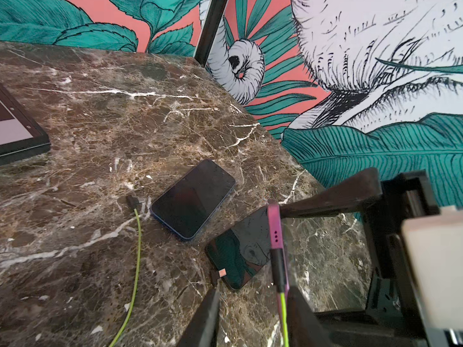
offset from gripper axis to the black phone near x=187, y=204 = left 9 centimeters, down 9 centimeters
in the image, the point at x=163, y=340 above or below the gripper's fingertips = below
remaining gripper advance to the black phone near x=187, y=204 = 20 centimeters
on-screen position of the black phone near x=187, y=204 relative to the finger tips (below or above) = above
